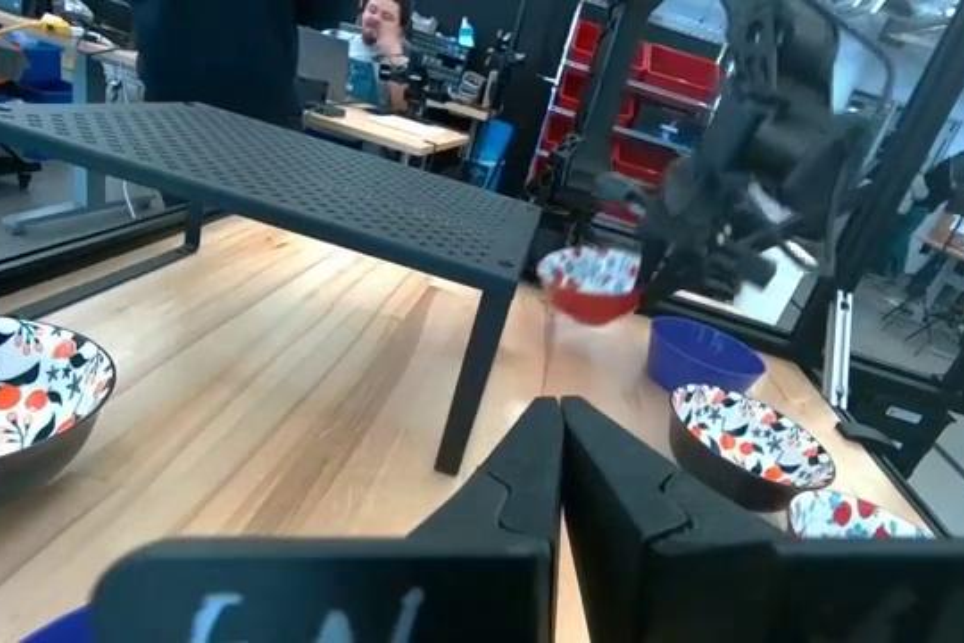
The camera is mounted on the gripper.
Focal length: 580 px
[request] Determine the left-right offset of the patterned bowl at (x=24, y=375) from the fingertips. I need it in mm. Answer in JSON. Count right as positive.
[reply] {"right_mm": -253}
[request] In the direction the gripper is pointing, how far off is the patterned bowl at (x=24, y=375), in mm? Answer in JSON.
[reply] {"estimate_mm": 162}
